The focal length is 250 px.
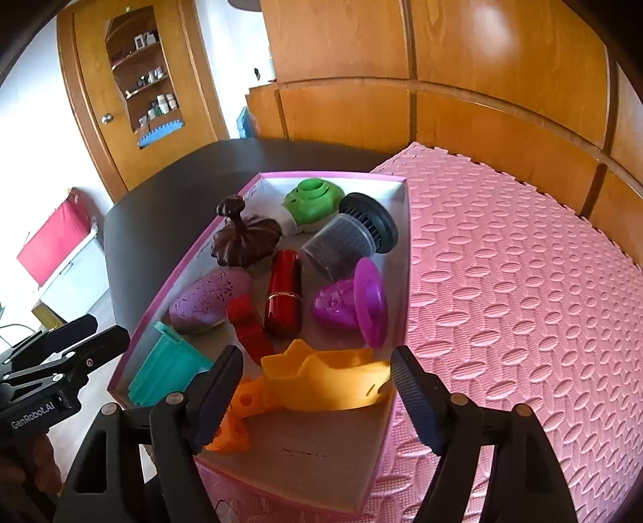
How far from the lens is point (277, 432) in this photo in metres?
0.130

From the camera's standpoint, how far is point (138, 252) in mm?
355

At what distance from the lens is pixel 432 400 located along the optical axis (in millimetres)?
71

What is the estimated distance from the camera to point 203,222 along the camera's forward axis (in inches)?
14.15

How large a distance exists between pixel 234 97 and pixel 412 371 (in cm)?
187.1

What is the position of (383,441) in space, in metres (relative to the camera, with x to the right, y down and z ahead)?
(0.033, 0.079, 0.100)

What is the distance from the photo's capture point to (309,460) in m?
0.116

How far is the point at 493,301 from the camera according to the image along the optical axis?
0.171 m

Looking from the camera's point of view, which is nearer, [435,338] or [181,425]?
[181,425]

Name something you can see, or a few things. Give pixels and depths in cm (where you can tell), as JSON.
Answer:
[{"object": "brown lid", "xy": [245, 237], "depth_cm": 19.6}, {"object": "pink-rimmed box", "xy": [402, 258]}]

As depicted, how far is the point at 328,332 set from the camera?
16.8cm

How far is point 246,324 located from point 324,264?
0.063 meters

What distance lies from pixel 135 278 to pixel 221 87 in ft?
5.751

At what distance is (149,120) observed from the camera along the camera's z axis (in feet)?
5.448

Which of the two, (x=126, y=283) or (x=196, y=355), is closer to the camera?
(x=196, y=355)

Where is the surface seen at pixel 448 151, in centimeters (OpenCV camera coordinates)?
(25.0, -24.4, 37.5)

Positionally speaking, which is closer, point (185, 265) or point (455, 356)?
point (455, 356)

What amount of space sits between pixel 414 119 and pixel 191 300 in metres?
0.479
